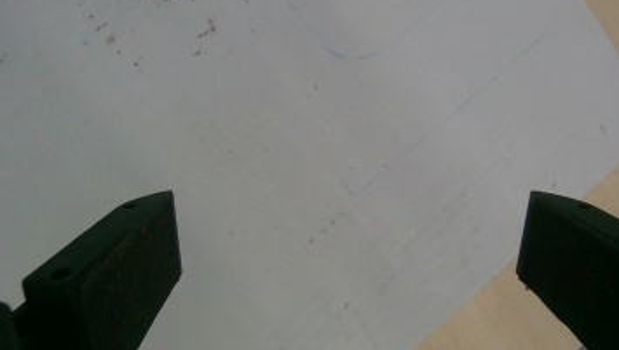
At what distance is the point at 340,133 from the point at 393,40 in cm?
8.0

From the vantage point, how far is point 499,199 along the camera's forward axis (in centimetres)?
29.5

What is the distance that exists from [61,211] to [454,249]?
0.281m

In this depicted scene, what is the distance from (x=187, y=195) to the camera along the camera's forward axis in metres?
0.262

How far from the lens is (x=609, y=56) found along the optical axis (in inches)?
12.34

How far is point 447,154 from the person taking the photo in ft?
0.947

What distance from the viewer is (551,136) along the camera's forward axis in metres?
0.303

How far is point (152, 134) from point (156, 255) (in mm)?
197

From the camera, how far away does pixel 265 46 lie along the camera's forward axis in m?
0.271

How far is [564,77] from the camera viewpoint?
30.5 centimetres

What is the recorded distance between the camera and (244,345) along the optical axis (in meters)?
0.265

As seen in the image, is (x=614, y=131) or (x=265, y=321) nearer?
(x=265, y=321)

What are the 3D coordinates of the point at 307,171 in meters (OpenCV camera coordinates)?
(-0.001, -0.002, 0.273)

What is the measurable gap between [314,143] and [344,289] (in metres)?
0.109

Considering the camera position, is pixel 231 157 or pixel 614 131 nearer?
pixel 231 157

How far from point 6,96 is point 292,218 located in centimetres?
20.4

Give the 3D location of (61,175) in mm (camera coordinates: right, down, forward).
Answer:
(-164, 0, 251)

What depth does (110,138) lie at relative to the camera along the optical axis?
0.256 metres

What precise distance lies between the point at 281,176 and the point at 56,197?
15.0 centimetres

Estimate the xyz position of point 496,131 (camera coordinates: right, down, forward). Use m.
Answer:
(0.146, -0.034, 0.295)

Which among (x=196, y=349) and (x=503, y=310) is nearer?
(x=196, y=349)
